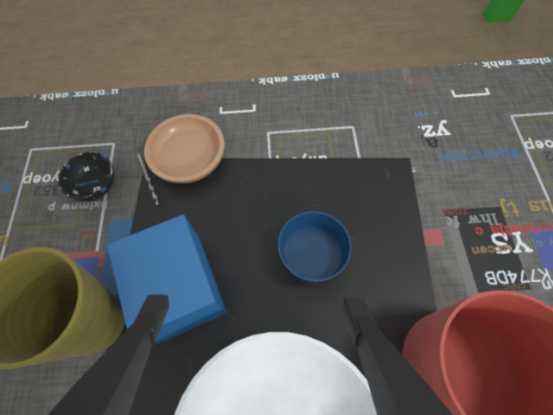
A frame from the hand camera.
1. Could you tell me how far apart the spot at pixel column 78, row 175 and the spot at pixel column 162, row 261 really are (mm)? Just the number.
175
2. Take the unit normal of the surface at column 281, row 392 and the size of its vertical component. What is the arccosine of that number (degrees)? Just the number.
5
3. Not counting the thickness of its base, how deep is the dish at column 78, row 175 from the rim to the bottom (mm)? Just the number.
19
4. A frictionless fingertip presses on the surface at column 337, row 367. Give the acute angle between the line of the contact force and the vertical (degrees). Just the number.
62
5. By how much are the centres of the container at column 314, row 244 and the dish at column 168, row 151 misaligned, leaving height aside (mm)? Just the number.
172
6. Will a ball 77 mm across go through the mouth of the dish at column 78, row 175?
No
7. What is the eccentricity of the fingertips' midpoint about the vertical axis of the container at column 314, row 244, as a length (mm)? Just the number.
80
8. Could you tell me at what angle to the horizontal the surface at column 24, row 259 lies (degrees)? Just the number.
83
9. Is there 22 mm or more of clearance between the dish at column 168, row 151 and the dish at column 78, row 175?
Yes
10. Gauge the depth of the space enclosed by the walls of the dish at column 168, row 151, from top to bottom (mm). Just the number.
13
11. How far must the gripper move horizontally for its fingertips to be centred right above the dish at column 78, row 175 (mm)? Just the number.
236
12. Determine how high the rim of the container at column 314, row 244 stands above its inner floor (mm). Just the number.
24
